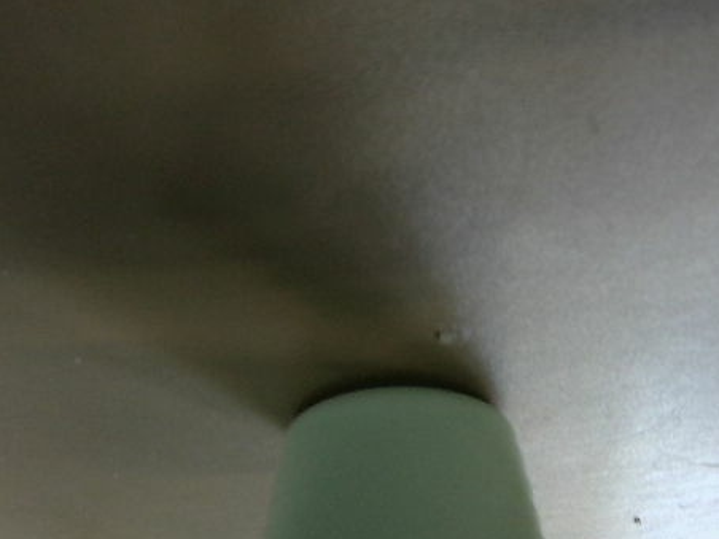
Question: Along the viewing direction, how far away is the point at 385,18?
[A] 4cm
[B] 6cm
[C] 2cm
[D] 9cm
Answer: D

Question: how far is the point at 385,18 from the point at 651,107 in real life
[A] 4cm
[B] 7cm
Answer: A

Question: If I'm looking through this camera, how far away is the point at 341,509?
[A] 9cm
[B] 3cm
[C] 5cm
[D] 14cm
Answer: D

Question: Please tell me the depth of the point at 651,107 as seen from the camera.
[A] 14cm
[B] 31cm
[C] 21cm
[D] 10cm
Answer: D

Question: Compare the depth of the point at 651,161 and the point at 559,423; which is closer to the camera?
[A] the point at 651,161
[B] the point at 559,423
Answer: A

Question: What depth does the camera see the point at 547,51 at?
[A] 13cm
[B] 9cm
Answer: B

Question: Tell me how far into the scene the point at 99,151 sits, measured from the camera.
[A] 1cm
[B] 5cm
[C] 3cm
[D] 11cm
Answer: D

Question: Between the point at 341,509 and the point at 547,51, what's the distance?
[A] 18cm
[B] 35cm
[C] 10cm
[D] 66cm
Answer: C

